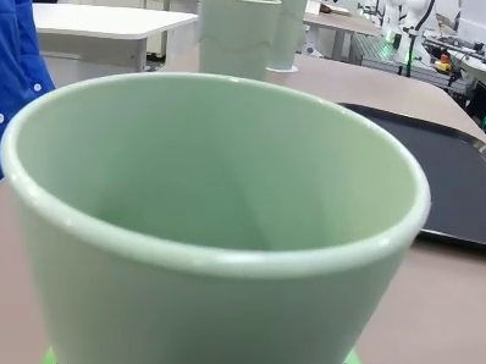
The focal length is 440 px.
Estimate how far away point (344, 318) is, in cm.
6.8
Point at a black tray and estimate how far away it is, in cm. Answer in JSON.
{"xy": [482, 210], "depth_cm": 41.3}
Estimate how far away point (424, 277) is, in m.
0.310
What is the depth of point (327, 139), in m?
0.110
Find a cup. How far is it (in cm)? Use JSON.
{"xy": [238, 22], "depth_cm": 41.7}
